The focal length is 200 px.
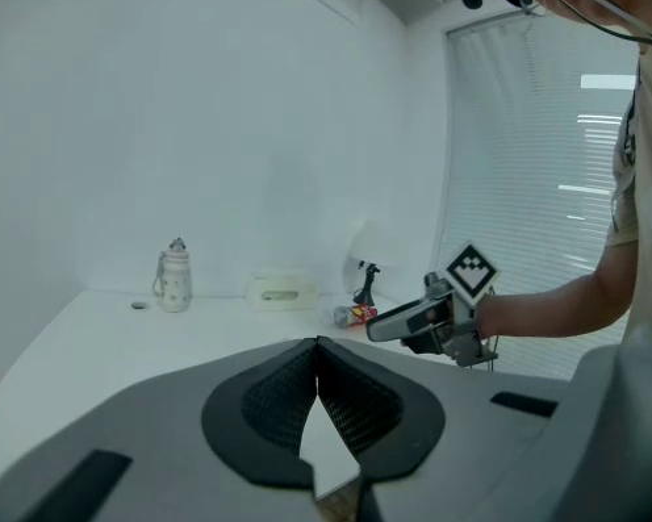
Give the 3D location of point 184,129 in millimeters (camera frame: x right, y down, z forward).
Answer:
(-418, -384, 432)

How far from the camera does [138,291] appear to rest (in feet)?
1.549

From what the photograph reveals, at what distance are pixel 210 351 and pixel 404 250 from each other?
903 mm

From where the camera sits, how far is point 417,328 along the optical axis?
0.830 feet

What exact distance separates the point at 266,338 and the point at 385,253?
1.696 ft

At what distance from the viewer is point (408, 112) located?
91.7 cm

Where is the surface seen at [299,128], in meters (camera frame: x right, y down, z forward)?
(-0.095, -0.488, 0.634)

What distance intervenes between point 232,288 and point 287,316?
0.219 meters

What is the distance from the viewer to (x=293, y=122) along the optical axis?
24.29 inches

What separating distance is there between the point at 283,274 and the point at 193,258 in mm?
315

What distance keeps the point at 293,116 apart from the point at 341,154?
0.248 m

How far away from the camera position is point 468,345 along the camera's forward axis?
233mm

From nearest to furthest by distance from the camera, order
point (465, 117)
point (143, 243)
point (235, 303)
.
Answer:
point (143, 243)
point (235, 303)
point (465, 117)

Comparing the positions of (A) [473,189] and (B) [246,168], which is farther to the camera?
(A) [473,189]

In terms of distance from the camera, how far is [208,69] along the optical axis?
402 mm

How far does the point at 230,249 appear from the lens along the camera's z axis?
0.614 m

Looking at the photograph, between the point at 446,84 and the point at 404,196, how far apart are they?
687 millimetres

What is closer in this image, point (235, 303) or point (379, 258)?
point (235, 303)

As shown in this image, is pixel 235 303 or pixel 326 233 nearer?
pixel 235 303

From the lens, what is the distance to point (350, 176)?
809 mm

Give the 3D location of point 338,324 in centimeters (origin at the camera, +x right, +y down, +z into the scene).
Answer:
(3.8, 18.8, 58.6)

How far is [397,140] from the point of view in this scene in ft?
3.037

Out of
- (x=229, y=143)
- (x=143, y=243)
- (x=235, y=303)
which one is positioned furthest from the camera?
(x=235, y=303)
